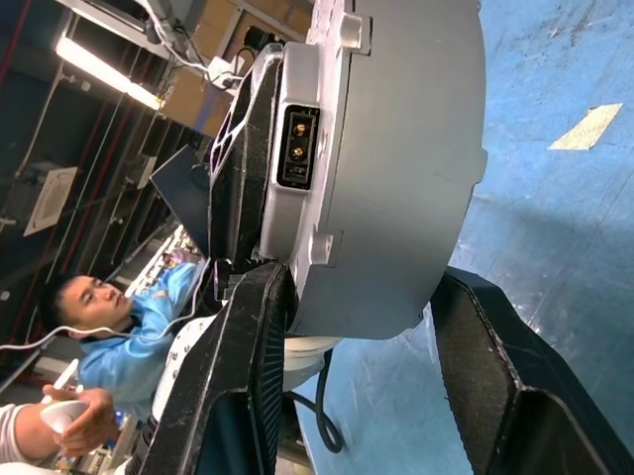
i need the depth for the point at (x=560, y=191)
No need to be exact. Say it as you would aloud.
One hundred ninety-four millimetres.
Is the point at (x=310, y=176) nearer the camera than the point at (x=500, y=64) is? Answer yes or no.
Yes.
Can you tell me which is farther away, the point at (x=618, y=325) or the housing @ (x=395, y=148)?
The point at (x=618, y=325).
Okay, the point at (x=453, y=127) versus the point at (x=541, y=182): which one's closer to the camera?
The point at (x=453, y=127).
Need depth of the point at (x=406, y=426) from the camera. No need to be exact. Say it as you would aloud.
Two hundred twenty-five millimetres.
